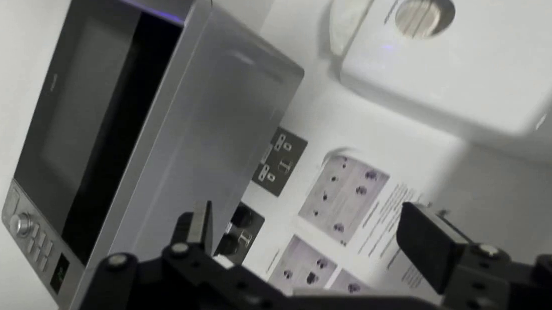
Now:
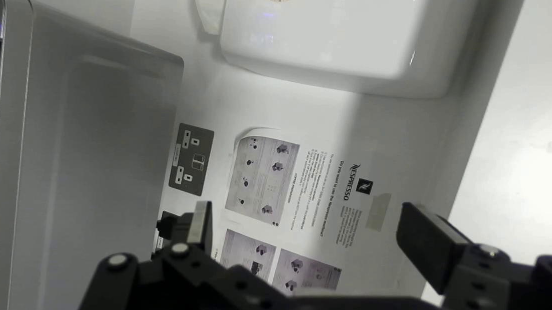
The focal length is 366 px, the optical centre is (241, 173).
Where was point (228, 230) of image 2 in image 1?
[295, 236]
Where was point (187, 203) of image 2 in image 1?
[262, 200]
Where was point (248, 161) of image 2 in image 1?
[333, 178]
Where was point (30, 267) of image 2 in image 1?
[142, 212]
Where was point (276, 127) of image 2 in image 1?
[371, 153]
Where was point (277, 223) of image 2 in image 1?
[345, 243]
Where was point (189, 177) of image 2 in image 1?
[272, 177]
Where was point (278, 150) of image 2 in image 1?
[367, 175]
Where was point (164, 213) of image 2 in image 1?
[240, 203]
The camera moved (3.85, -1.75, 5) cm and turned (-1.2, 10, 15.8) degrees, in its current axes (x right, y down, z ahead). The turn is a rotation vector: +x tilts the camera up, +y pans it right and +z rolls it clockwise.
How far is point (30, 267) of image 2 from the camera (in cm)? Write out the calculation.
Match in image 1: (142, 212)
Lens distortion: small
With the camera's turn undone = (142, 212) rotated by (1.2, -10, -15.8) degrees = (85, 243)
Parallax in x = 85 − 30 = 55 px
Pixels from centre = 85 − 241 = -156 px
Depth = (focal length × move right − pixels from centre × move ahead) ÷ parallax = (366 × 3.85 − (-156) × 5) ÷ 55 = (1409.1 − (-780)) ÷ 55 = 2189.1 ÷ 55 = 39.8 cm
